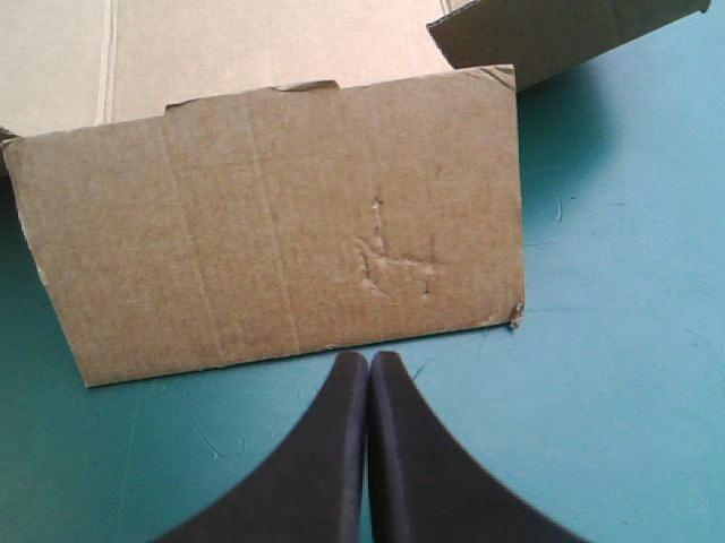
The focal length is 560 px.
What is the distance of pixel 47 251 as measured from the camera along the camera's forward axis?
0.659 ft

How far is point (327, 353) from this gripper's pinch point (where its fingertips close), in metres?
0.10

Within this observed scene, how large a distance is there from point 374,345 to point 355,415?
132 mm

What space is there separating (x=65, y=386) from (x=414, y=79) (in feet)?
0.59

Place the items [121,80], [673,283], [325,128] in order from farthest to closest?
[121,80], [673,283], [325,128]

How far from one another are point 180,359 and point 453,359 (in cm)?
10.8

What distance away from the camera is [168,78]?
0.919 feet

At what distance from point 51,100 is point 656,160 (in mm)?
286

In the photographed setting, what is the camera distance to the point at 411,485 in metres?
0.07

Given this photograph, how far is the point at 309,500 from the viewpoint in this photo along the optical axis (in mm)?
68

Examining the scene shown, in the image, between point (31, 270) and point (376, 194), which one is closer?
point (376, 194)

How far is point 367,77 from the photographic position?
274mm

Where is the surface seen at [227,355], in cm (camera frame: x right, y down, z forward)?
(-5.3, 4.4, 22.3)

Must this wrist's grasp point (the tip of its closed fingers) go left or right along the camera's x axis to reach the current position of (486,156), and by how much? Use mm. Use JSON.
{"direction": "right", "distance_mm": 43}

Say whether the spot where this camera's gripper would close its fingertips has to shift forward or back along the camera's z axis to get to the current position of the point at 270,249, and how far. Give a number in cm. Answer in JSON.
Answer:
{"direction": "forward", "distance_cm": 8.5}

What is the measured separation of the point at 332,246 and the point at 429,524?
15.0cm

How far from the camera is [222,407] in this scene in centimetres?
21.8

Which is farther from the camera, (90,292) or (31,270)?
(31,270)

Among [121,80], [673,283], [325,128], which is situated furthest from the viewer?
[121,80]

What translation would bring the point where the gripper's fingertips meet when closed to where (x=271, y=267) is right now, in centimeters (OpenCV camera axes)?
(-3.5, -2.4, 8.7)

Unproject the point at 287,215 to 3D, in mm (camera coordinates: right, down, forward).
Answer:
(-27, -11, 202)

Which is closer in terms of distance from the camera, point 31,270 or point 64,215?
point 64,215

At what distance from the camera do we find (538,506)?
0.20 metres

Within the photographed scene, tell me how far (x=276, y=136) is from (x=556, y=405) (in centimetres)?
14.3

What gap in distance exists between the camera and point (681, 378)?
0.21 metres

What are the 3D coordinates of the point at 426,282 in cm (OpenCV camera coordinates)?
(2.5, 1.4, 21.4)

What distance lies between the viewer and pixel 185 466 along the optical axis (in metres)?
0.21
